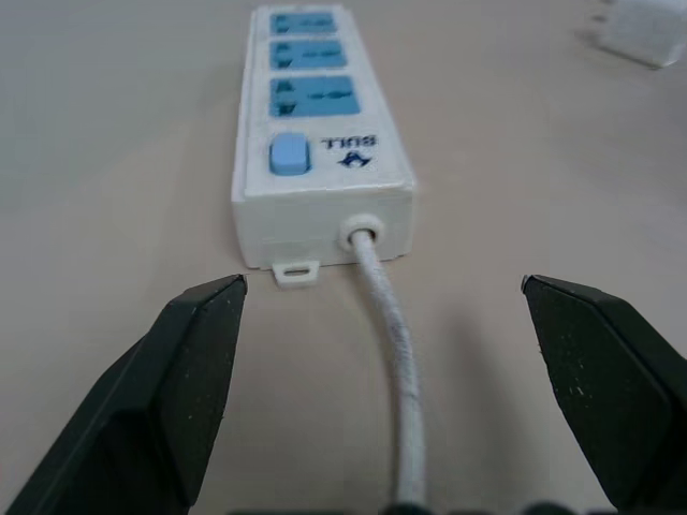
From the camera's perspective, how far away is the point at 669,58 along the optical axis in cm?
26.2

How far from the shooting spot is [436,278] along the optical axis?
5.76 inches

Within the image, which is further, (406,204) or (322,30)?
(322,30)

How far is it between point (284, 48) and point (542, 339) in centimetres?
16.8

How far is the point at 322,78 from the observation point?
0.17m

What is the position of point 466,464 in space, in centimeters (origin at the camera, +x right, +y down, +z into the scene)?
(3.0, 5.0, 10.2)

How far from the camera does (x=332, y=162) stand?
0.439 feet

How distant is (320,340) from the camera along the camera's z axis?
130 mm

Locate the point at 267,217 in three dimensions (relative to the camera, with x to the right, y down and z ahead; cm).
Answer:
(-2.3, -1.3, 12.9)

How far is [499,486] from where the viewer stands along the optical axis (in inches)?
3.87

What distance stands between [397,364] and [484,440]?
0.03 meters

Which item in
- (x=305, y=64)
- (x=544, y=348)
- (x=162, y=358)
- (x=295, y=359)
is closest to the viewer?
(x=162, y=358)

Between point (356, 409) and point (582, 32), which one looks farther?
point (582, 32)

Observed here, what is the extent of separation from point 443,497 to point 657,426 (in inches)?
2.12

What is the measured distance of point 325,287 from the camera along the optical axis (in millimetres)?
146

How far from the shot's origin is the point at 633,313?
7.3 centimetres

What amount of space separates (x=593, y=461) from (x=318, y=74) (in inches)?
6.39

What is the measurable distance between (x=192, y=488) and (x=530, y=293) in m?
0.08

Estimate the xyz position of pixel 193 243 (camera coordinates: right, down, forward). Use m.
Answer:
(-0.057, -0.006, 0.161)

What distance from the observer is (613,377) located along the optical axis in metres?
0.07

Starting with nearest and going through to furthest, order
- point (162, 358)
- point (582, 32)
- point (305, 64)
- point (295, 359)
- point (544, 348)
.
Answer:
point (162, 358)
point (544, 348)
point (295, 359)
point (305, 64)
point (582, 32)

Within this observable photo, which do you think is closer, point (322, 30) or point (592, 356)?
point (592, 356)

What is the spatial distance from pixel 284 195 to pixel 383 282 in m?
0.04
